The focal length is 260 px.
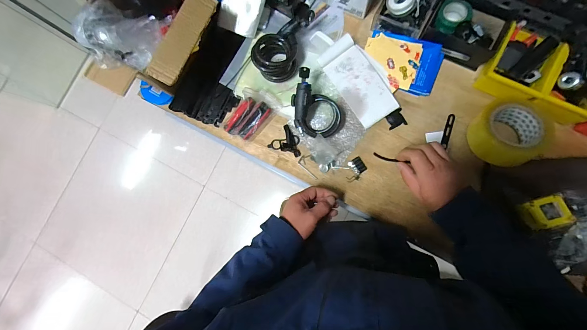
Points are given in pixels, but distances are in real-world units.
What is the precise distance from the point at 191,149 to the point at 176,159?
0.12m

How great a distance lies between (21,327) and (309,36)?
2.43 meters

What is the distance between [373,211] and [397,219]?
0.05m

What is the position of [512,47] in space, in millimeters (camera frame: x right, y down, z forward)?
(411, -220, 492)

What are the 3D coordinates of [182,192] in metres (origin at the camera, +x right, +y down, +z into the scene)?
(-0.621, 0.152, 1.471)

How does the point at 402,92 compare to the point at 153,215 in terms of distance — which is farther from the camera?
the point at 153,215

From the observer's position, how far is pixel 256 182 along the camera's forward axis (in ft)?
4.78

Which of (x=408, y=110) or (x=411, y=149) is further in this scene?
(x=408, y=110)

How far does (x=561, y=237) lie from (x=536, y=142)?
0.17 metres

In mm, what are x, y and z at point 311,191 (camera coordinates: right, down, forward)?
(34, 51, 506)

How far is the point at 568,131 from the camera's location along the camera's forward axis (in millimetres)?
530

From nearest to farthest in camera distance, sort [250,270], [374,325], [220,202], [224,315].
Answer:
1. [374,325]
2. [224,315]
3. [250,270]
4. [220,202]

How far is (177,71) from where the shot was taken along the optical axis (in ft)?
1.62

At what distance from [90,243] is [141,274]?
0.34m

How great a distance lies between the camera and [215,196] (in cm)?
145.2

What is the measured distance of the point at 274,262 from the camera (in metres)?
0.42

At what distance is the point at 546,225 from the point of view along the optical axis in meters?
0.46

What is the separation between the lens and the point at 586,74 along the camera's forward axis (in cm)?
46.1

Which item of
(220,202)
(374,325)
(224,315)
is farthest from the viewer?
(220,202)

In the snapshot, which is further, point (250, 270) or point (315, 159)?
point (315, 159)

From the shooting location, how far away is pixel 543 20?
1.551ft

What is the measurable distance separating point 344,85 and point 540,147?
0.36 m

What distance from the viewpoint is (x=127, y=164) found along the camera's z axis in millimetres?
1523
